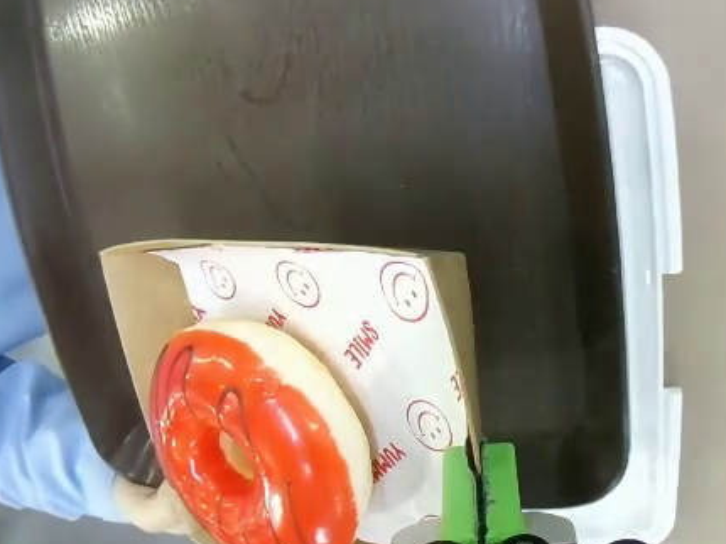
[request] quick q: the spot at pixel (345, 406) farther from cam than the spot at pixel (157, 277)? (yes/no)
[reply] no
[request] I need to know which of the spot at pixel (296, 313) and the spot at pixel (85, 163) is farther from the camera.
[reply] the spot at pixel (85, 163)
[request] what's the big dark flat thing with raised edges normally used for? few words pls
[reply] Carrying or serving food
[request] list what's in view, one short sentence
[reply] A red-glazed donut in a paper-lined cardboard box, a dark brown tray, a white plastic item beneath it, green gripper tips, and part of a person's gloved hand and blue sleeve.
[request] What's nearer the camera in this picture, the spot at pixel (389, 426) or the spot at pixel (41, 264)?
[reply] the spot at pixel (389, 426)
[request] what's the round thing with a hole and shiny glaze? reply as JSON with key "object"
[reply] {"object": "donut"}
